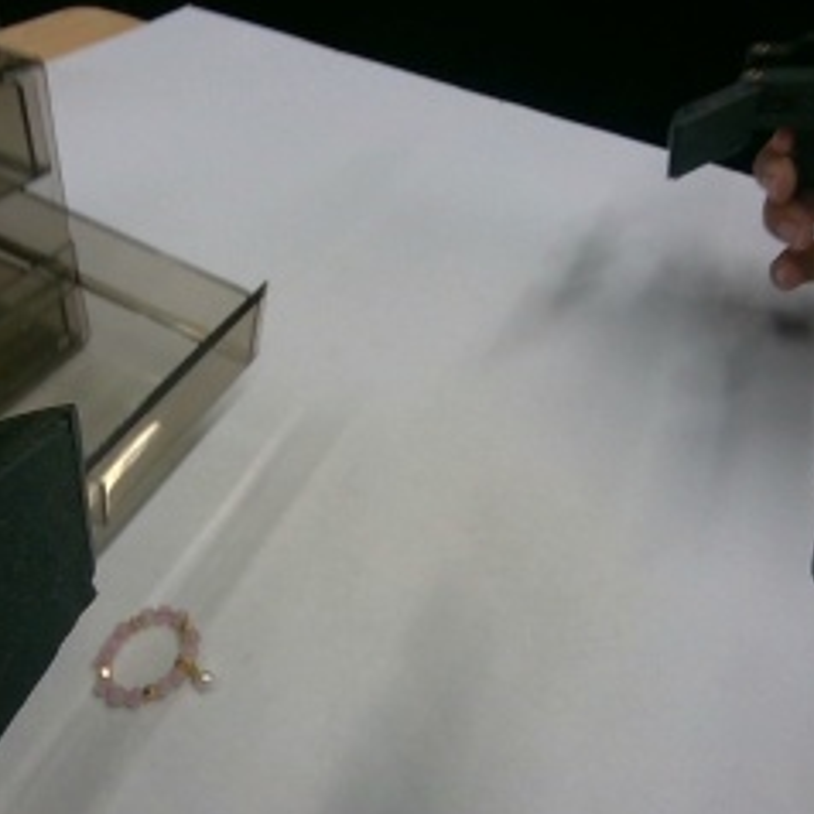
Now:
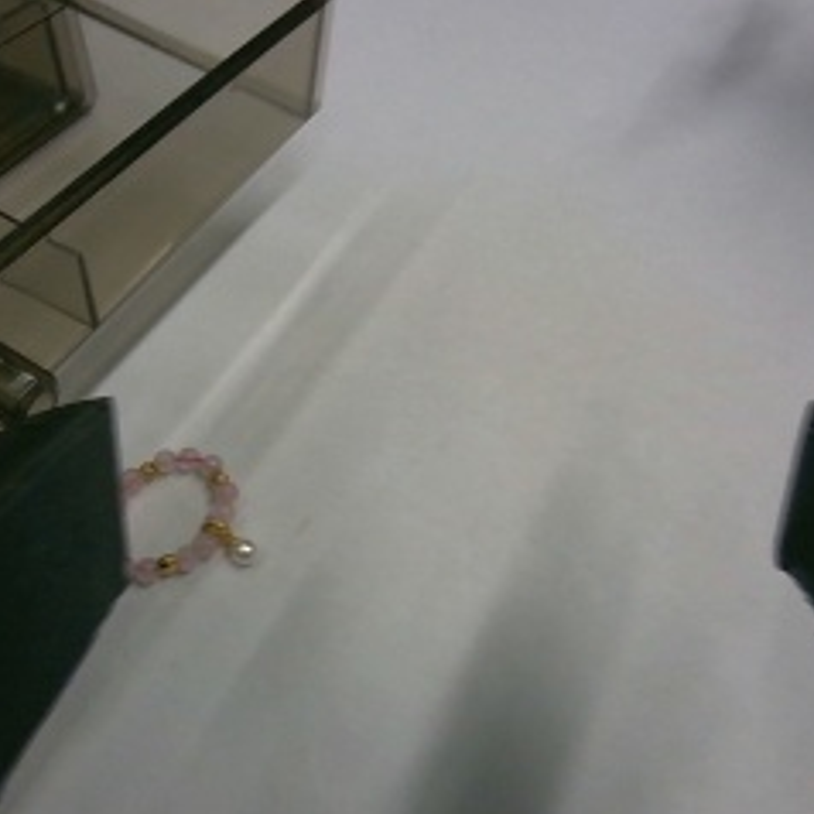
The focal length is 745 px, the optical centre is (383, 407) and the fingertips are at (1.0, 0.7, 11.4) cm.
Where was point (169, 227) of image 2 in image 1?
[154, 447]
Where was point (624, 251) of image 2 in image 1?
[485, 441]
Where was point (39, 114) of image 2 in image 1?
[47, 351]
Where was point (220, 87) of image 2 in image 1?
[202, 355]
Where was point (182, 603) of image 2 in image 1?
[161, 719]
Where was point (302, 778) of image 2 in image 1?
out of view
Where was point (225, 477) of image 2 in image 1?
[191, 626]
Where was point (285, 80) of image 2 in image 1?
[236, 344]
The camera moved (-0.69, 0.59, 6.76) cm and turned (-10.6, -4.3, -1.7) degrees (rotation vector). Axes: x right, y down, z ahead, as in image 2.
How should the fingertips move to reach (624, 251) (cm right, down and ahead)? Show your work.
Match in image 1: (485, 441)
Lens distortion: small
Corrected for the turn = (485, 441) rotated by (10.6, 4.3, 1.7) degrees = (545, 306)
Shift in x = 545 − 624 = -79 px
Pixels from centre = 545 − 383 = 162 px
Depth = (focal length × move right − pixels from centre × move ahead) / shift = (745 × (-0.69) − 162 × 6.76) / (-79) = (-514.05 − 1095.12) / (-79) = -1609.17 / (-79) = 20.4 cm
Right of the camera = (x − centre x) × depth / focal length = (624 − 383) × 20.4 / 745 = 6.6 cm
Down from the camera = (y − centre y) × depth / focal length = (251 − 407) × 20.4 / 745 = -4.3 cm
Offset = (right, down, depth) − fingertips = (6.6, -4.3, 20.4) − (1.0, 0.7, 11.4) = (5.6, -5.0, 9.0) cm
Would closing now pinch that exact spot? no
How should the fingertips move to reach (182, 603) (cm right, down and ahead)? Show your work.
Match in image 1: (161, 719)
Lens distortion: small
Corrected for the turn = (161, 719) rotated by (10.6, 4.3, 1.7) degrees = (225, 558)
Shift in y = 558 − 603 = -45 px
Pixels from centre = 558 − 407 = 151 px
Depth = (focal length × move down − pixels from centre × move ahead) / shift = (745 × 0.59 − 151 × 6.76) / (-45) = (439.55 − 1020.76) / (-45) = -581.21 / (-45) = 12.9 cm
Right of the camera = (x − centre x) × depth / focal length = (182 − 383) × 12.9 / 745 = -3.5 cm
Down from the camera = (y − centre y) × depth / focal length = (603 − 407) × 12.9 / 745 = 3.4 cm
Offset = (right, down, depth) − fingertips = (-3.5, 3.4, 12.9) − (1.0, 0.7, 11.4) = (-4.5, 2.7, 1.5) cm
Would closing now pinch that exact spot? no
